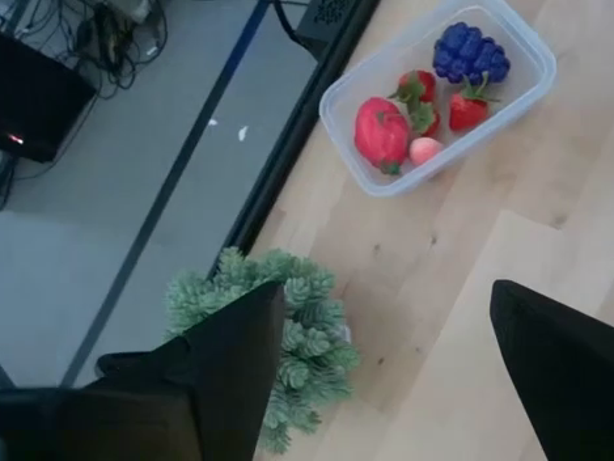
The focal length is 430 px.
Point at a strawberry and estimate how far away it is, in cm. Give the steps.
Pixel: (470, 101)
Edge pixels: (449, 106), (489, 98)
Span in the image = √((489 - 449)² + (106 - 98)²) = 41 px
Real span ≈ 3.3 cm
Distance = focal length · real span / span in the image = 430 · 3.3 / 41 = 34.6 cm
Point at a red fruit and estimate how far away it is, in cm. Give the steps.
Pixel: (382, 131)
Edge pixels: (382, 98), (382, 170)
Span in the image = 170 - 98 = 72 px
Real span ≈ 6.3 cm
Distance = focal length · real span / span in the image = 430 · 6.3 / 72 = 37.6 cm
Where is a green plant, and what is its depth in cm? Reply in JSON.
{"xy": [318, 358], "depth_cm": 28.7}
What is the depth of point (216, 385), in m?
0.066
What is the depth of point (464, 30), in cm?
34.1
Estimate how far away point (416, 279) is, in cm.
36.0
